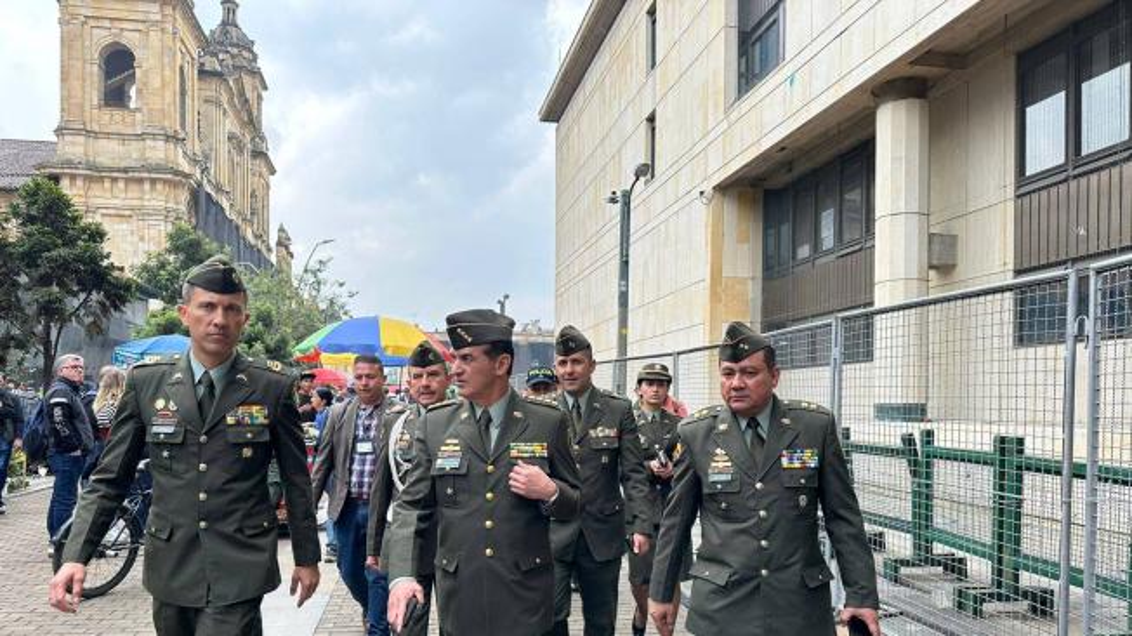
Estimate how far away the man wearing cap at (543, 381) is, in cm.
707.4
